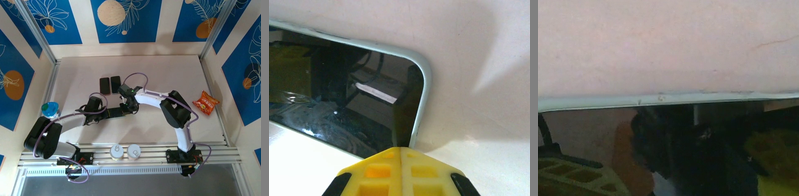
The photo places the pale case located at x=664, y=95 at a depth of 4 inches.
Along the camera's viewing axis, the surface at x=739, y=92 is 5 inches out.
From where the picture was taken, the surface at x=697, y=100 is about 4 inches away.
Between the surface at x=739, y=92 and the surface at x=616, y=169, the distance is 2 inches.
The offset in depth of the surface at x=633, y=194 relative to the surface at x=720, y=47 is -1 inch.
